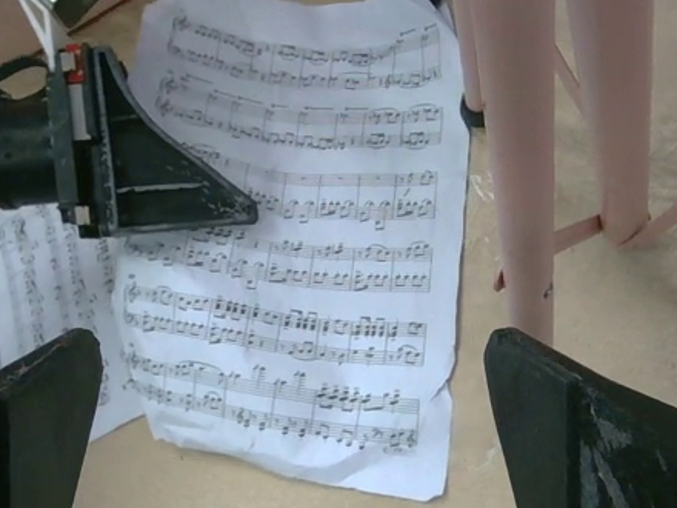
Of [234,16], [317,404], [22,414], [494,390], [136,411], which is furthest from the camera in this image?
[234,16]

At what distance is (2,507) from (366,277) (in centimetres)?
29.0

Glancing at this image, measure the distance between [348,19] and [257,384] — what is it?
9.45 inches

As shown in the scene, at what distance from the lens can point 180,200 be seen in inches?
14.45

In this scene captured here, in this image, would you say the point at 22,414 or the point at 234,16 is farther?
the point at 234,16

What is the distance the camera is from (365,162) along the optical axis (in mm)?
401

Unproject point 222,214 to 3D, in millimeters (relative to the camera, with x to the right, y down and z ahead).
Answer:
(-66, -22, 375)

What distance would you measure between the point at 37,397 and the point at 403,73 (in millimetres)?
340

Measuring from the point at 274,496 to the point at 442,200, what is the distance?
18.6cm

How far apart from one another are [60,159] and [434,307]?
207 mm

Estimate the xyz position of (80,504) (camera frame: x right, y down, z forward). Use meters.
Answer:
(-0.162, 0.156, 0.404)

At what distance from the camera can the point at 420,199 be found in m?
0.38

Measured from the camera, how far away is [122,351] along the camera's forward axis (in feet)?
1.39

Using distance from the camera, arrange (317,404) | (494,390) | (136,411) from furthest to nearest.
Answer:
(136,411) → (317,404) → (494,390)

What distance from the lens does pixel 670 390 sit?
0.30 metres

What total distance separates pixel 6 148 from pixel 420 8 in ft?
0.84

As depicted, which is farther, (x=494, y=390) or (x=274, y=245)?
(x=274, y=245)

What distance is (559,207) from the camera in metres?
0.35

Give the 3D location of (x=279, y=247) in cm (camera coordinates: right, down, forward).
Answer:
(-3.7, -0.4, 40.5)

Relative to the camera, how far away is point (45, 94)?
1.135 ft

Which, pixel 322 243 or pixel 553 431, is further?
pixel 322 243

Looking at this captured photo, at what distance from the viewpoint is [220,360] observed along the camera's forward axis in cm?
39.3

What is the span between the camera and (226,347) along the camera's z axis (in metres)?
0.39
